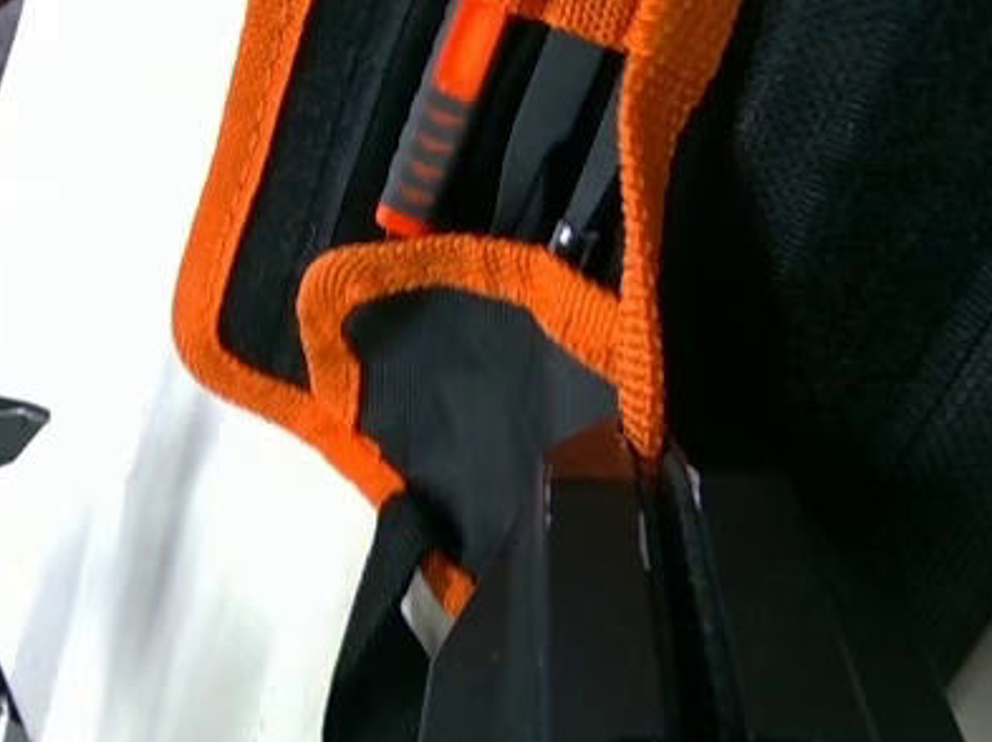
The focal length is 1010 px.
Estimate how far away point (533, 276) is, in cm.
12.6
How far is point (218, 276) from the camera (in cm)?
16.6
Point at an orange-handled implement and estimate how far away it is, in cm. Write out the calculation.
Position in the image: (437, 122)
Endpoints: (398, 237), (481, 4)
Size in the image = √((481 − 398)² + (237 − 4)²) = 247 px
Actual size ≈ 3.4 cm
Distance from the camera = focal length × actual size ÷ size in the image = 1010 × 3.4 ÷ 247 = 13.9 cm
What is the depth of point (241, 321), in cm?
16.8
